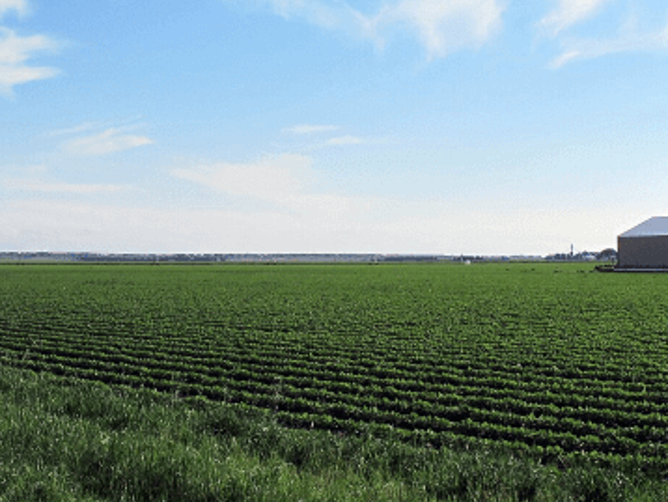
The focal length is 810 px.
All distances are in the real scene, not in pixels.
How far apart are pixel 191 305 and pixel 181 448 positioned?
32.2 meters

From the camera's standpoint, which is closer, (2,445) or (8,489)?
(8,489)

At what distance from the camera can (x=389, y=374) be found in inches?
755

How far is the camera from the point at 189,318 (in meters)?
33.9

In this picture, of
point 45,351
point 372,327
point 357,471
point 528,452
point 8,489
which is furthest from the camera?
point 372,327

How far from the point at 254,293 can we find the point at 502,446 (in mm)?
40998

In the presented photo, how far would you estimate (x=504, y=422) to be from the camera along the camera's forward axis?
14217mm

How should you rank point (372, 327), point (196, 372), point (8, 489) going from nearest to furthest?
1. point (8, 489)
2. point (196, 372)
3. point (372, 327)

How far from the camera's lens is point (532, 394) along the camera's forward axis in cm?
1645

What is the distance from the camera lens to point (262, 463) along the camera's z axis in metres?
9.61

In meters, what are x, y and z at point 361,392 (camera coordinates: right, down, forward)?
(0.46, 2.77, 16.60)

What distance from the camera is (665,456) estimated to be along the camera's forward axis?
1199 centimetres

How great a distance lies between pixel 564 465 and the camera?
11.2 meters

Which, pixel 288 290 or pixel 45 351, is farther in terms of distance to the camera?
pixel 288 290

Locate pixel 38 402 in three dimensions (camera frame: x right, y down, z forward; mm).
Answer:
(-4894, 2490, 13215)

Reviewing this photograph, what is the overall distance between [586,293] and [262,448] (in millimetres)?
45576

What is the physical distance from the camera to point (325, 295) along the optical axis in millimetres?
51689

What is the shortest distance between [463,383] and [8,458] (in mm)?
10788

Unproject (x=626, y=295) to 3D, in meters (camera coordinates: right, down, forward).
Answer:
(17.10, 2.49, 51.13)

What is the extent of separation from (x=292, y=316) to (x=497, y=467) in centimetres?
2532

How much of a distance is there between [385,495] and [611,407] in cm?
840

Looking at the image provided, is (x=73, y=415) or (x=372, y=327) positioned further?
(x=372, y=327)

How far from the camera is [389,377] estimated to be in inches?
741
